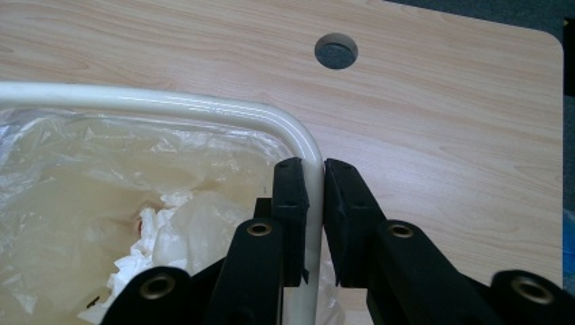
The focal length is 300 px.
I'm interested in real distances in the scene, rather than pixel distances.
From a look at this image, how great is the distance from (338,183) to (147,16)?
374 mm

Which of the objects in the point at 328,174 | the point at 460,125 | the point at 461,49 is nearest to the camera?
the point at 328,174

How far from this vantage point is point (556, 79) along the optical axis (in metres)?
0.325

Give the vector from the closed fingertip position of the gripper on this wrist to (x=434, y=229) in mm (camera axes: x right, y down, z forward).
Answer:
(133, 58, 169)

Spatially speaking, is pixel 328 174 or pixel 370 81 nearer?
pixel 328 174

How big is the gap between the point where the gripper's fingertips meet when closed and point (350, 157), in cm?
19.9

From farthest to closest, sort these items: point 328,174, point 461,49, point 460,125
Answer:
point 461,49
point 460,125
point 328,174

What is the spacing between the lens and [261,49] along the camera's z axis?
0.342 m

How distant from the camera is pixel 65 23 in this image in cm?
35.6

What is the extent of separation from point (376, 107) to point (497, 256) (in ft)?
0.602

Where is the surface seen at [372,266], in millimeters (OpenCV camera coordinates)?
(22, 27, 76)

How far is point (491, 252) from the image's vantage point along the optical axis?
27.4 cm

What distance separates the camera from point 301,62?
0.336 meters

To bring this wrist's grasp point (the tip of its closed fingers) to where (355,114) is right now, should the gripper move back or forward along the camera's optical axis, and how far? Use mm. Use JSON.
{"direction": "forward", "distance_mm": 204}

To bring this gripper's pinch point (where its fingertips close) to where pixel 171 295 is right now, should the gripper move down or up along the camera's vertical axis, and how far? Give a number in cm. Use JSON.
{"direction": "down", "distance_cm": 1.8}

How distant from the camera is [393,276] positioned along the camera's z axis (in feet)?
0.201

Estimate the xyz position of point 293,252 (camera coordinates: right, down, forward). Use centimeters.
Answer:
(0.2, 2.5, 8.0)

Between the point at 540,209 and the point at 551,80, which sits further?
the point at 551,80

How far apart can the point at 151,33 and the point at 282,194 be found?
353 mm

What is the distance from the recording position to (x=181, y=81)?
0.332 meters

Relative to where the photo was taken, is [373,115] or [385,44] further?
[385,44]

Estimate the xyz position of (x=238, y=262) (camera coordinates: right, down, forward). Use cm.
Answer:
(-1.0, 2.0, 6.0)

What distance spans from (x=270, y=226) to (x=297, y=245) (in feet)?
0.040

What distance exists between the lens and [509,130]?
1.011ft

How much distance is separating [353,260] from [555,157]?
341mm

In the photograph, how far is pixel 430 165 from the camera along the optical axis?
0.299 m
